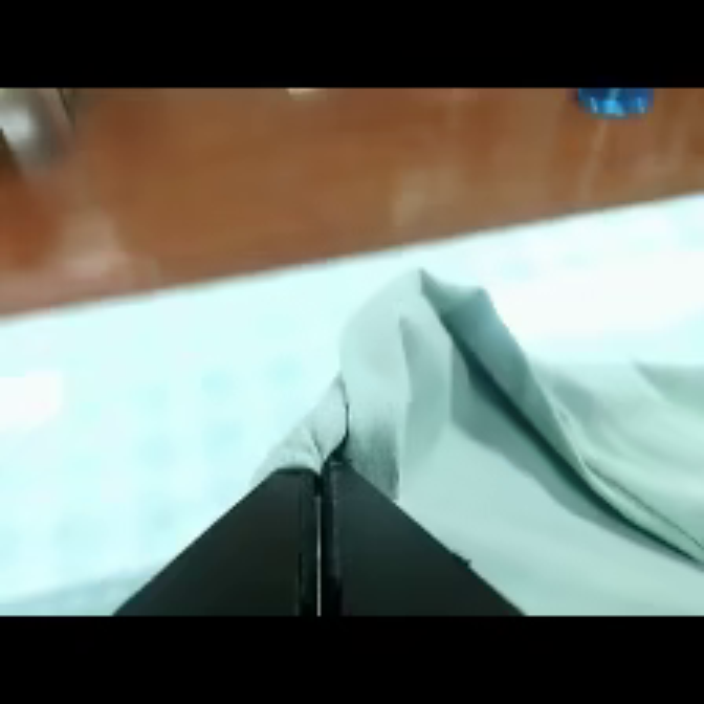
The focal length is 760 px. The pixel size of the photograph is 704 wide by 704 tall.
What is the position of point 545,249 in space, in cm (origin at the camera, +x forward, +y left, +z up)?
(94.2, -27.1, 14.3)

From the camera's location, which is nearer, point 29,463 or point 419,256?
point 29,463

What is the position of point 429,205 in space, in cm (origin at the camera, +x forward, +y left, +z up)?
(100.2, -13.4, 21.0)

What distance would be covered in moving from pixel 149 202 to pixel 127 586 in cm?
53.7

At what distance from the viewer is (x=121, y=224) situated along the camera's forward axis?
3.283 ft

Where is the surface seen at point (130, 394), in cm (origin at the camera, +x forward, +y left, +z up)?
(82.8, 21.6, -3.3)

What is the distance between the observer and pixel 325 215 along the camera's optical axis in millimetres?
997

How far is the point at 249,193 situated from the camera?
102.9 centimetres

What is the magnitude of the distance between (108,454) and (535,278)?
53.4cm

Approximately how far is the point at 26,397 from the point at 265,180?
43.6 centimetres

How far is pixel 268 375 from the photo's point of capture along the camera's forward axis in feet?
2.74

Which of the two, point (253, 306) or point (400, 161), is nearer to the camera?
point (253, 306)

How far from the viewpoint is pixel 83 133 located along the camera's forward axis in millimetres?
1122

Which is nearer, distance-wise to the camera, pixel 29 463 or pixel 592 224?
pixel 29 463

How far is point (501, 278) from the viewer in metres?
0.92

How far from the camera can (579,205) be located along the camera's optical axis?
39.05 inches

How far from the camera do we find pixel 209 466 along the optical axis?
0.77 m

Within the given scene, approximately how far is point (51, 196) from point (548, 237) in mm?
670

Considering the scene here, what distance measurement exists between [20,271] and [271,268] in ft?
1.05

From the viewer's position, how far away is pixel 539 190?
101.3 cm

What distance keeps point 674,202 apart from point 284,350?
551mm
